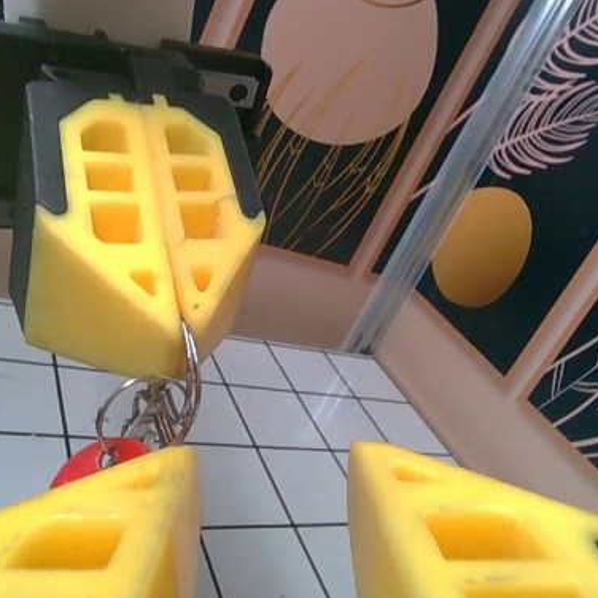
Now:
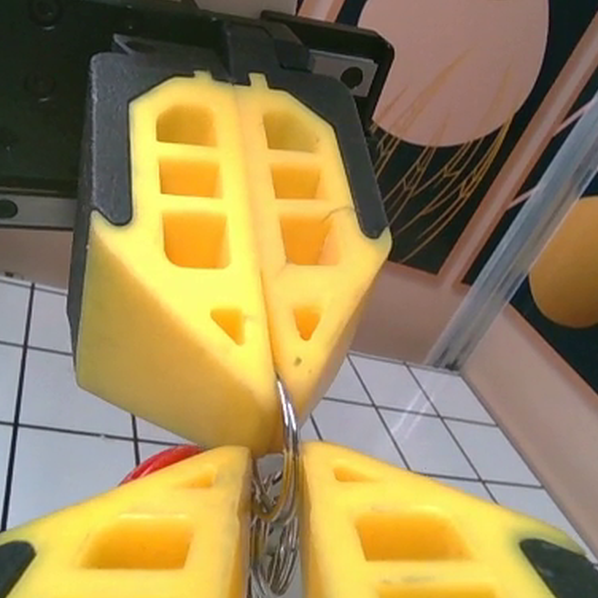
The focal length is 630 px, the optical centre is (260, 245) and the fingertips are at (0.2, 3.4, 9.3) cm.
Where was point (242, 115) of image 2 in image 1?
[148, 127]
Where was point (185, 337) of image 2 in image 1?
[112, 293]
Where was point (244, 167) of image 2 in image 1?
[151, 168]
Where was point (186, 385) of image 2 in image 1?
[113, 330]
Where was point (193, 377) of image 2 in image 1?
[118, 324]
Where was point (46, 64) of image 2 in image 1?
out of view
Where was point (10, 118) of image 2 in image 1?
out of view
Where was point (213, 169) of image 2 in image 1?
[128, 170]
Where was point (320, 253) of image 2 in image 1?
[212, 230]
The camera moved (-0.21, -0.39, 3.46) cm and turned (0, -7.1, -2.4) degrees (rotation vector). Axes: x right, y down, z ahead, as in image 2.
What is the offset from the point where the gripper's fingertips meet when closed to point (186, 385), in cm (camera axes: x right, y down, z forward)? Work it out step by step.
Same point in image 1: (113, 330)
Lens distortion: small
Corrected for the turn = (113, 330) rotated by (0, 7.1, 2.4) degrees = (190, 324)
Shift in y = 324 - 385 = -61 px
Pixels from centre = 324 - 245 = 79 px
Depth = (focal length × move down - pixels from centre × move ahead) / shift = (630 × (-0.39) - 79 × 3.46) / (-61) = (-245.7 - 273.34) / (-61) = -519.04 / (-61) = 8.5 cm
Right of the camera = (x - centre x) × depth / focal length = (186 - 260) × 8.5 / 630 = -1.0 cm
Down from the camera = (y - centre y) × depth / focal length = (385 - 245) × 8.5 / 630 = 1.9 cm
Offset = (right, down, depth) - fingertips = (-1.0, 1.9, 8.5) - (0.2, 3.4, 9.3) = (-1.2, -1.5, -0.8) cm
Is that point where the fingertips would close? maybe
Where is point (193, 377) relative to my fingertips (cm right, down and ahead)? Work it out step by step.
Same point in image 1: (118, 324)
Lens distortion: small
Corrected for the turn = (118, 324) rotated by (0, 7.1, 2.4) degrees = (195, 318)
Shift in y = 318 - 377 = -59 px
Pixels from centre = 318 - 245 = 73 px
Depth = (focal length × move down - pixels from centre × move ahead) / shift = (630 × (-0.39) - 73 × 3.46) / (-59) = (-245.7 - 252.58) / (-59) = -498.28 / (-59) = 8.4 cm
Right of the camera = (x - centre x) × depth / focal length = (193 - 260) × 8.4 / 630 = -0.9 cm
Down from the camera = (y - centre y) × depth / focal length = (377 - 245) × 8.4 / 630 = 1.8 cm
Offset = (right, down, depth) - fingertips = (-0.9, 1.8, 8.4) - (0.2, 3.4, 9.3) = (-1.1, -1.6, -0.9) cm
Is that point where the fingertips would close? no
